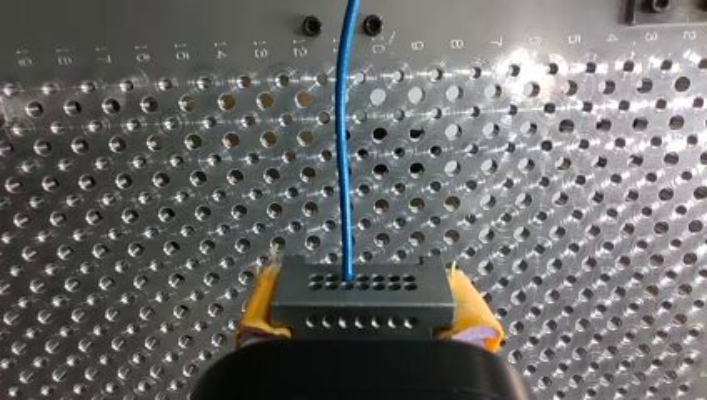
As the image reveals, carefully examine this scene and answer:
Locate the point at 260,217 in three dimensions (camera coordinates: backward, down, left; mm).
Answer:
(-283, 2, 53)

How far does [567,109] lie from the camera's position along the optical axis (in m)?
0.269

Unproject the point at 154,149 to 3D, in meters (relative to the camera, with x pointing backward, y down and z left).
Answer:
(-0.271, -0.035, 0.108)

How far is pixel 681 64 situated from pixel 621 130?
0.144 ft

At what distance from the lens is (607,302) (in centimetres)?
30.3

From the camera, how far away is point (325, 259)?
291 millimetres

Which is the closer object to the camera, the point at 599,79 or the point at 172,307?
the point at 599,79

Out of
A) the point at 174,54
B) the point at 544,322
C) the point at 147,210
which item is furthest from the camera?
the point at 544,322

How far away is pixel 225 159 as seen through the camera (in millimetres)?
273

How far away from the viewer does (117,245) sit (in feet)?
0.939

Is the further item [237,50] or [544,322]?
[544,322]

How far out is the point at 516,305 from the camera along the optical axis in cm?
30.2

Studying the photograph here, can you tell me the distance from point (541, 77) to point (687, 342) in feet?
0.632

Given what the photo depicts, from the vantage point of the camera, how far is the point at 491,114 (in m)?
0.269

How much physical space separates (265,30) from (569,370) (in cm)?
26.9

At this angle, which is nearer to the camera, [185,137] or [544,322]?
[185,137]

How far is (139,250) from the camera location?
28.9 centimetres

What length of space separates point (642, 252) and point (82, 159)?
0.319 metres

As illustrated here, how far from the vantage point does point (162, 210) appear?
28.1cm

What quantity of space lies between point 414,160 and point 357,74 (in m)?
0.055

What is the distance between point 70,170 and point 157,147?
0.049 m

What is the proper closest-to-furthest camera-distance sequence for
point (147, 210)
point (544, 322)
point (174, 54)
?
point (174, 54)
point (147, 210)
point (544, 322)

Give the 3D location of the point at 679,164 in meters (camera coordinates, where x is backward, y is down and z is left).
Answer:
(-0.279, -0.028, -0.179)
